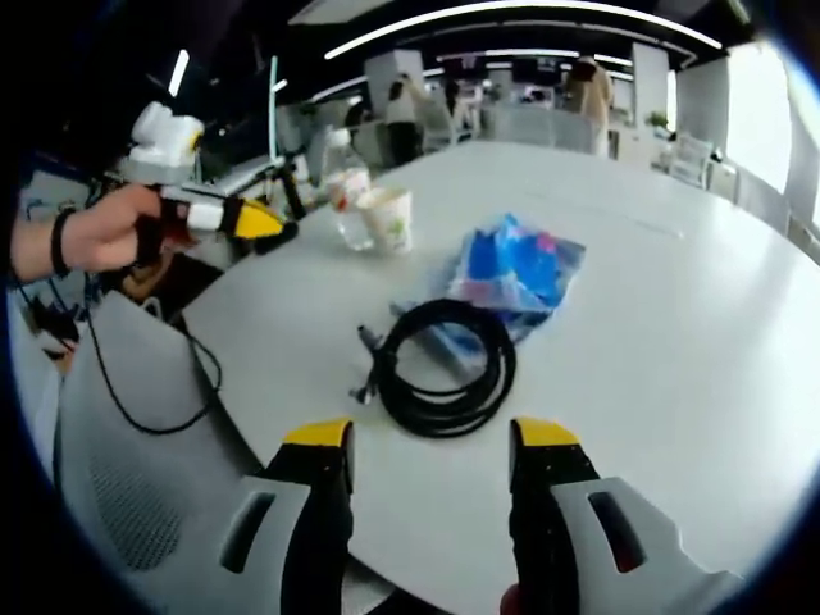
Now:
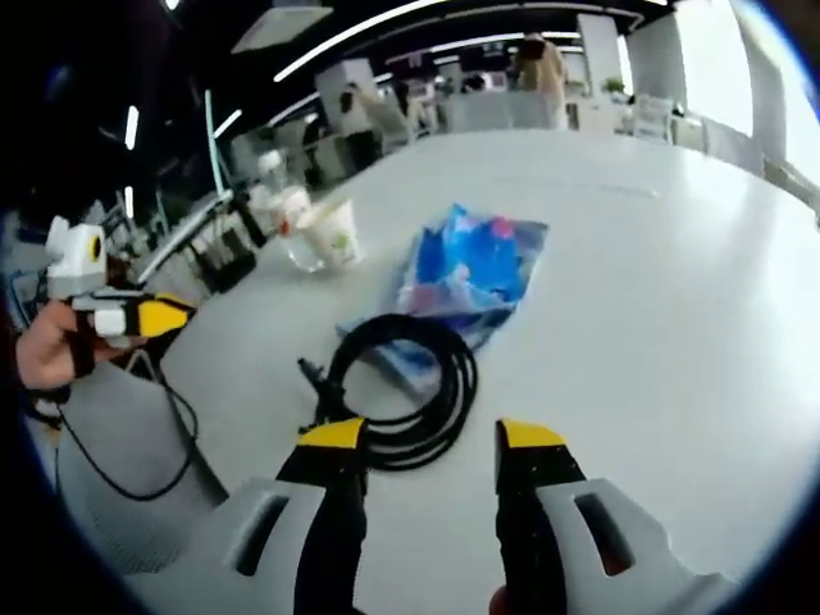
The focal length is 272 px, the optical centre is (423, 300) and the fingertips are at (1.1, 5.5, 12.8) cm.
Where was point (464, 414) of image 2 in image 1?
[503, 396]
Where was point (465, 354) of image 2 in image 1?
[509, 345]
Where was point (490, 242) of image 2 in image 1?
[534, 253]
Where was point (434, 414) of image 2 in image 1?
[476, 393]
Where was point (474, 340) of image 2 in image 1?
[516, 334]
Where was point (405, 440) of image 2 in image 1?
[448, 411]
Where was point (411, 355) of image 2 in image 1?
[461, 339]
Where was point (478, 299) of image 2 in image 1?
[525, 300]
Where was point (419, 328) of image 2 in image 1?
[476, 316]
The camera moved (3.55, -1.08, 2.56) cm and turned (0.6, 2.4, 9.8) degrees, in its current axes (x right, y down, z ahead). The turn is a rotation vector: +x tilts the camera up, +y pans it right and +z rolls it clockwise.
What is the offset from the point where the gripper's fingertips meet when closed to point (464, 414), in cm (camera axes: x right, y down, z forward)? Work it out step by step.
Same point in image 1: (503, 396)
Lens distortion: too large to triangulate
Depth ~ 15.7 cm
Right of the camera ~ 2.6 cm
Down from the camera ~ 7.1 cm
Offset = (right, down, depth) - fingertips = (2.6, 7.1, 15.7) - (1.1, 5.5, 12.8) = (1.5, 1.6, 2.9) cm
Is that point where the fingertips would close? no
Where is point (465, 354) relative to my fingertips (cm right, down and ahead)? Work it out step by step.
Same point in image 1: (509, 345)
Lens distortion: too large to triangulate
Depth ~ 18.1 cm
Right of the camera = (x - centre x) * depth / focal length = (465 - 423) * 18.1 / 272 = 2.8 cm
Down from the camera = (y - centre y) * depth / focal length = (354 - 300) * 18.1 / 272 = 3.6 cm
Offset = (right, down, depth) - fingertips = (2.8, 3.6, 18.1) - (1.1, 5.5, 12.8) = (1.7, -1.9, 5.3) cm
Is that point where the fingertips would close? no
